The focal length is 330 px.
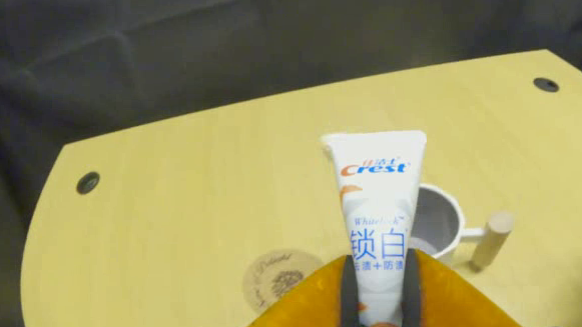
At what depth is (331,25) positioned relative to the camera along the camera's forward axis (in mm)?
611

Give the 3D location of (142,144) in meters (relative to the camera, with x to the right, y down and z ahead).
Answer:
(-0.286, -0.031, 0.567)

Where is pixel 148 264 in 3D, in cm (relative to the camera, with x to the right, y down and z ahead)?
(-19.1, 14.9, 37.0)

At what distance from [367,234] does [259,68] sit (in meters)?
0.60

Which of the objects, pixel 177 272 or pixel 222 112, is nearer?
pixel 177 272

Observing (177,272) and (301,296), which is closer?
(301,296)

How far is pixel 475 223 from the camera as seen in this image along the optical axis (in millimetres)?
322

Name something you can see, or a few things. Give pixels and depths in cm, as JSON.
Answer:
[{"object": "pale wood-grain desktop", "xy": [188, 218], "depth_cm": 41.6}, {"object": "black cloth wall", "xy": [299, 8], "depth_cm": 58.2}]

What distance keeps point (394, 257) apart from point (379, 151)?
2.23 inches

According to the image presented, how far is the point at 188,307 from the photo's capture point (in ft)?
1.04

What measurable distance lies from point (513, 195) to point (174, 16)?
0.70 meters

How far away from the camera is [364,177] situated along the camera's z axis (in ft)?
0.47

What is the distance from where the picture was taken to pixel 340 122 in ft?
1.66

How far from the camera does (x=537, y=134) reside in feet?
1.28

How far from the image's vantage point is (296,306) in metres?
0.11

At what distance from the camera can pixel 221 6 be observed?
571 millimetres

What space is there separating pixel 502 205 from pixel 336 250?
0.21 metres

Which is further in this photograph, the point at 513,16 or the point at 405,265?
the point at 513,16
